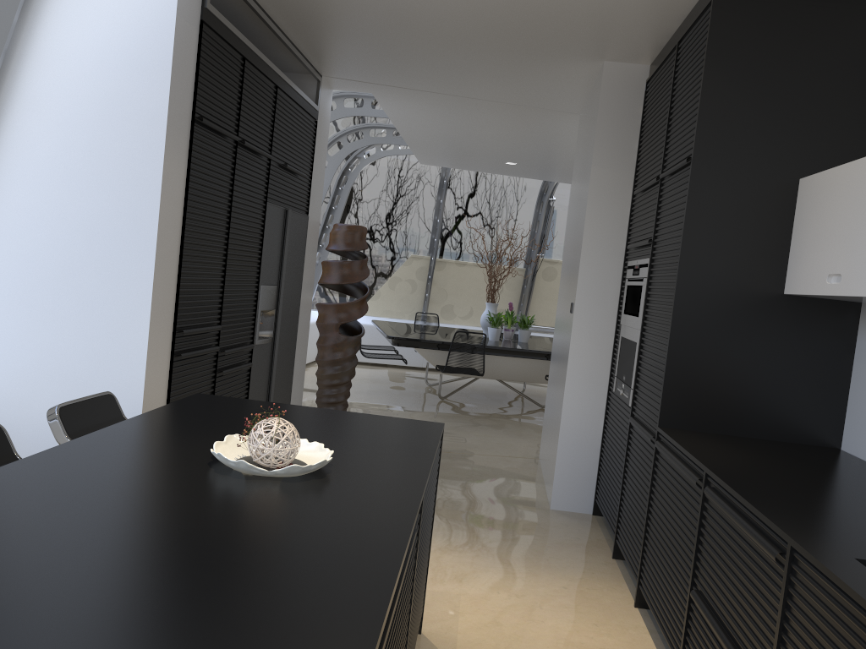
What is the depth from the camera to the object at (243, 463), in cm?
208.7
